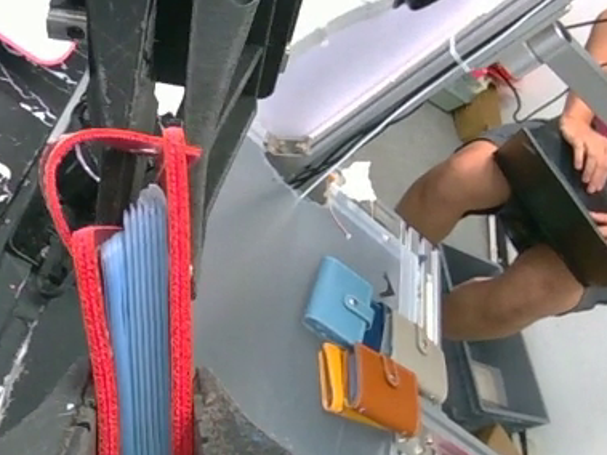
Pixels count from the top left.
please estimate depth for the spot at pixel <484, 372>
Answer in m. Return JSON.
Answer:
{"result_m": 2.485}
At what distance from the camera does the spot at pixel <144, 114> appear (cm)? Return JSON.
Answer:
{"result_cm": 17.9}
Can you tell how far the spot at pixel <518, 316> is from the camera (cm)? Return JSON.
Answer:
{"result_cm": 154.8}
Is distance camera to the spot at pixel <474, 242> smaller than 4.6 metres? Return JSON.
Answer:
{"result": true}
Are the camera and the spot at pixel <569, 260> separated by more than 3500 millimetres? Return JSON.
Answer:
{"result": false}
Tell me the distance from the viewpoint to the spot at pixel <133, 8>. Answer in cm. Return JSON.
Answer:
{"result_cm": 16.8}
